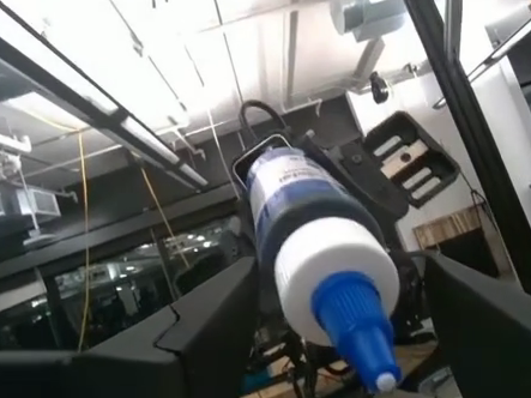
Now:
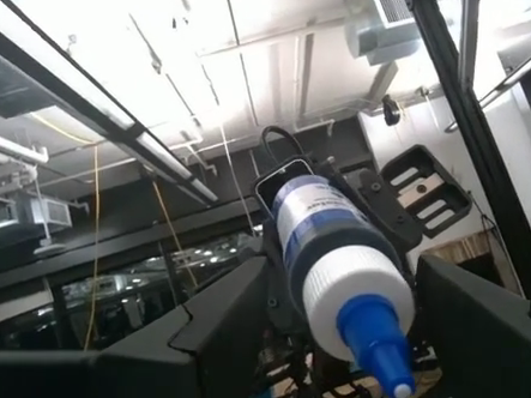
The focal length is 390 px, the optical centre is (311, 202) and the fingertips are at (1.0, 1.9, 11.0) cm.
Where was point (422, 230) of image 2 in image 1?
[408, 200]
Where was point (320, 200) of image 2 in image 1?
[292, 172]
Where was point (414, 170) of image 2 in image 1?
[397, 139]
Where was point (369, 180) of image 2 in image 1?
[351, 152]
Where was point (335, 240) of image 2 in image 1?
[308, 212]
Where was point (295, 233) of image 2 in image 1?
[266, 206]
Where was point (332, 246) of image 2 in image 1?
[306, 219]
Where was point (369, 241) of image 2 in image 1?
[347, 213]
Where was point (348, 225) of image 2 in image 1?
[323, 197]
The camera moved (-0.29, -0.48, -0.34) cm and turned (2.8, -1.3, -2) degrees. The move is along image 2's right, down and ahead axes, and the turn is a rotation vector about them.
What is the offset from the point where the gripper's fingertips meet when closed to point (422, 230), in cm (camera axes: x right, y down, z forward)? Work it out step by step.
Same point in image 1: (408, 200)
Lens distortion: small
With the camera's turn undone = (408, 200) rotated by (-2.8, 1.3, 2) degrees = (417, 223)
Shift in y = 223 - 230 = -7 px, too small to triangulate
Depth by eye: about 25.4 cm
Right of the camera = (x - centre x) * depth / focal length = (422 - 311) * 25.4 / 390 = 7.2 cm
Down from the camera = (y - centre y) * depth / focal length = (230 - 202) * 25.4 / 390 = 1.8 cm
Offset = (right, down, depth) - fingertips = (7.2, 1.8, 25.4) - (1.0, 1.9, 11.0) = (6.2, -0.1, 14.4) cm
Between the fingers? no
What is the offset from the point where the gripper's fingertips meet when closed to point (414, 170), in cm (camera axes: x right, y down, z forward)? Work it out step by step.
Same point in image 1: (397, 139)
Lens distortion: small
With the camera's turn undone = (397, 139) rotated by (-2.8, 1.3, 2) degrees = (408, 161)
Shift in y = 161 - 170 = -9 px, too small to triangulate
Depth by eye: about 26.4 cm
Right of the camera = (x - centre x) * depth / focal length = (414 - 311) * 26.4 / 390 = 7.0 cm
Down from the camera = (y - centre y) * depth / focal length = (170 - 202) * 26.4 / 390 = -2.2 cm
Offset = (right, down, depth) - fingertips = (7.0, -2.2, 26.4) - (1.0, 1.9, 11.0) = (6.0, -4.1, 15.4) cm
Between the fingers? no
